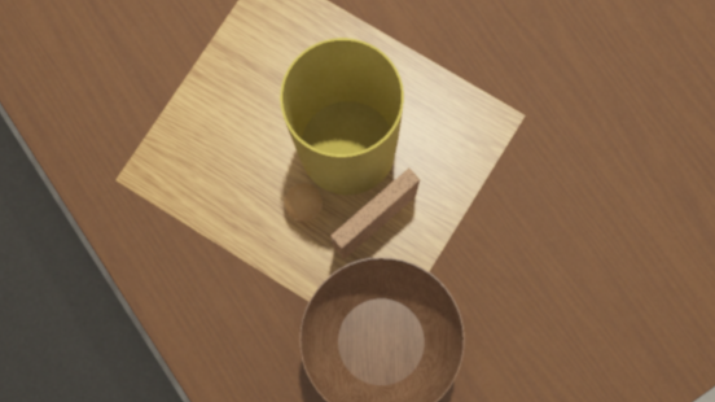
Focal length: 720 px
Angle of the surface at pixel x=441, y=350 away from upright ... 33 degrees
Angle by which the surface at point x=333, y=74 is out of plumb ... 1 degree
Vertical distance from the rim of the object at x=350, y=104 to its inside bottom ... 14.2 cm
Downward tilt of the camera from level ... 77 degrees
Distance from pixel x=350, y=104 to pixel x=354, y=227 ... 16.2 cm
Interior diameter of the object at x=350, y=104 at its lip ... 10.5 cm
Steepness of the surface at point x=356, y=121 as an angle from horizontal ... 0 degrees
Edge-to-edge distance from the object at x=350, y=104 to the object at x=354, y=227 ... 1.9 cm
